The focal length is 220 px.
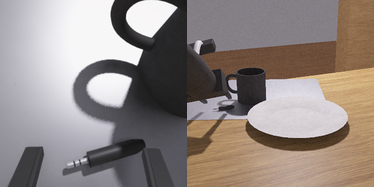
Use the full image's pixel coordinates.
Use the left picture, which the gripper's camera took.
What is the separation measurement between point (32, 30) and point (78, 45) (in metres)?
0.035

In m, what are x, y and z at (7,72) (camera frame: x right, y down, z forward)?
(-0.057, -0.014, 0.147)

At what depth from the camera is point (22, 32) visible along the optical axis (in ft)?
0.515

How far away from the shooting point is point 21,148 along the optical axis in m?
0.136

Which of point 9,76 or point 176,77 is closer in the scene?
point 176,77

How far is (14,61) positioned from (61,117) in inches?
1.98

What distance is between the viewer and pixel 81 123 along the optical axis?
148 millimetres

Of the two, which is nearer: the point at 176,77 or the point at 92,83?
the point at 176,77

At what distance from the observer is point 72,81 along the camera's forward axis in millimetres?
154

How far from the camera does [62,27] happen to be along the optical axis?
6.46 inches

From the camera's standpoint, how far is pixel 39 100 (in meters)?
0.146

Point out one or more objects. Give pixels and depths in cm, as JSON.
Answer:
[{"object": "mug", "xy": [182, 55], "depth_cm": 11.5}, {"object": "plug", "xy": [110, 153], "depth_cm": 13.6}]

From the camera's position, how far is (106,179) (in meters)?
0.141

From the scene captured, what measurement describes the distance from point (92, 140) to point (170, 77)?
65mm

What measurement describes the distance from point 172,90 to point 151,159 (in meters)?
0.050

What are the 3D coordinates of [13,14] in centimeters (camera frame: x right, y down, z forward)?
(-5.8, -5.7, 15.9)

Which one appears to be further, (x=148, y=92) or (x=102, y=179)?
(x=148, y=92)

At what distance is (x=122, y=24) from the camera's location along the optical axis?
13.4 centimetres
